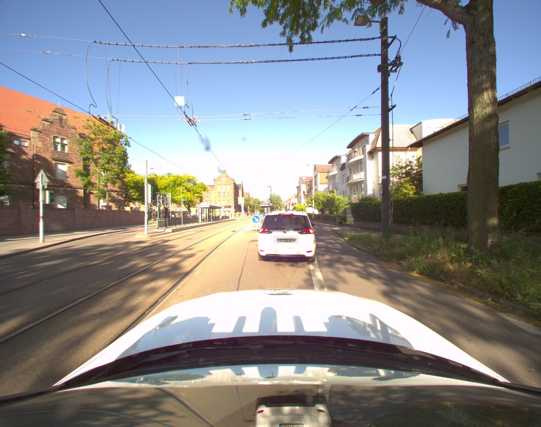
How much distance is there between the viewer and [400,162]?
1993cm

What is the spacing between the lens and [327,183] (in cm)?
4087

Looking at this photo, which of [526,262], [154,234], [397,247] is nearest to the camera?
[526,262]

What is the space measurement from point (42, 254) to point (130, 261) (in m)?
5.01

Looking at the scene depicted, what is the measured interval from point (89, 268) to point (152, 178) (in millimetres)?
59154

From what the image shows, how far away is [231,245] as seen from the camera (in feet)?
32.6

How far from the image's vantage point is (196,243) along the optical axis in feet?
37.0

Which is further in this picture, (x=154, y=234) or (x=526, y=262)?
(x=154, y=234)

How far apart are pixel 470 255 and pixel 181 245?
1064 centimetres

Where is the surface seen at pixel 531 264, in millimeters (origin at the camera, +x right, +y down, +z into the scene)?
(4611, 933, 3633)

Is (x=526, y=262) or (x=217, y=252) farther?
(x=217, y=252)

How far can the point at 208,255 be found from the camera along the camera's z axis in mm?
7633

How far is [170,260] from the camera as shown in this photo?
689cm

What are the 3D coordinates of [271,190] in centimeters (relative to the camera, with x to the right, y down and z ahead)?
(-35, -280, 2570)

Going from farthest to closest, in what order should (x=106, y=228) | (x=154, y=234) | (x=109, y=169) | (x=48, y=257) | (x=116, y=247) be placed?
(x=109, y=169) > (x=106, y=228) > (x=154, y=234) > (x=116, y=247) > (x=48, y=257)

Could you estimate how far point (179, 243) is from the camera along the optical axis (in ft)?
36.4

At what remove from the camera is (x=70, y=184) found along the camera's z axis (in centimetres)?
3154

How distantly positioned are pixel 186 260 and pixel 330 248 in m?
5.86

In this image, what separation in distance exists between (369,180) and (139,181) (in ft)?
189

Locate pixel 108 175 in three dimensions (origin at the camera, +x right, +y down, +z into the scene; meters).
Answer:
(-29.88, -6.63, 36.41)

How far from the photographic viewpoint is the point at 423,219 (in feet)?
34.9

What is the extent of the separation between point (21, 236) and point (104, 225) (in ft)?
34.4

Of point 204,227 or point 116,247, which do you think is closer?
point 116,247
